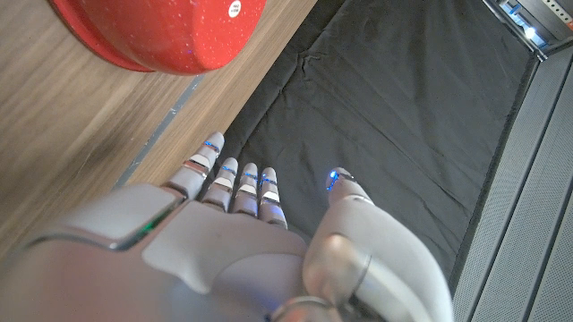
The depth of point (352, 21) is 65.9 cm.
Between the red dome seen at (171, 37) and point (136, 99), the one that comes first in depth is the red dome seen at (171, 37).
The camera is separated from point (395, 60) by 68.3 cm.
